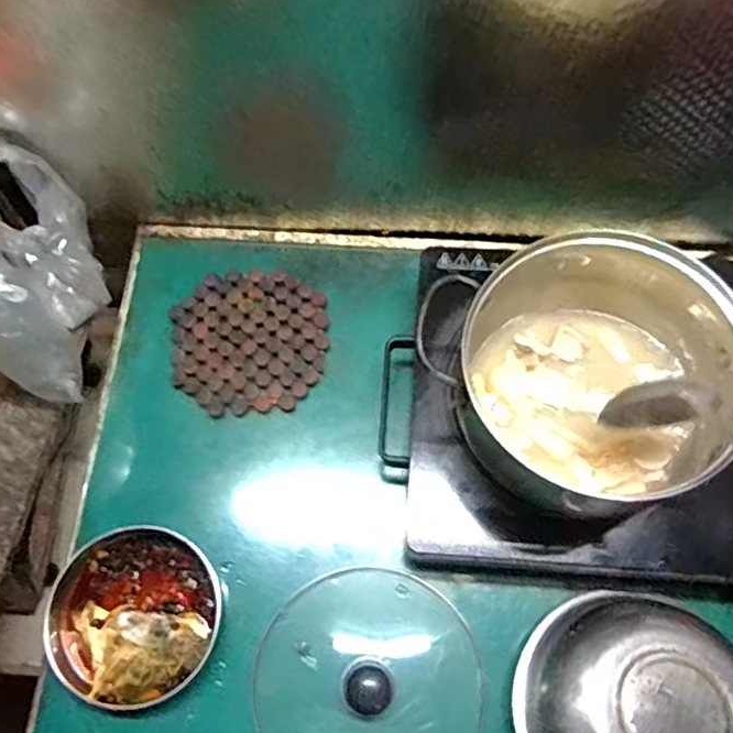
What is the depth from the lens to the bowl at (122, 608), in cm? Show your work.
Opposite edges: (132, 525), (132, 712)
Real span parallel to the image plane ≈ 17.4 cm
Apparent span = 712 − 525 = 187 px
Focal length ≈ 660 px
Depth = focal length × real span ÷ apparent span = 660 × 17.4 ÷ 187 = 61.4 cm
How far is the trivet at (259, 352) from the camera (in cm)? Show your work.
Opposite edges: (172, 344), (330, 344)
Real span parallel to the image plane ≈ 17.2 cm
Apparent span = 330 − 172 = 158 px
Depth = focal length × real span ÷ apparent span = 660 × 17.2 ÷ 158 = 71.8 cm
